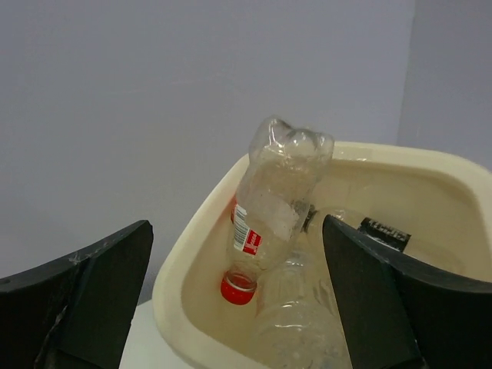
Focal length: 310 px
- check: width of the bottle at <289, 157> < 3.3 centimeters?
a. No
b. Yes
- a
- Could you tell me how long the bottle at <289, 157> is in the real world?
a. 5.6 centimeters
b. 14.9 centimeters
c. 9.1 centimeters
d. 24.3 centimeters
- b
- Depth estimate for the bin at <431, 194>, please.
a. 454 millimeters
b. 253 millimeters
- b
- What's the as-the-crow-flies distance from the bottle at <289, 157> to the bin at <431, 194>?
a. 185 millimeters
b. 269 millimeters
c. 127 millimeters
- c
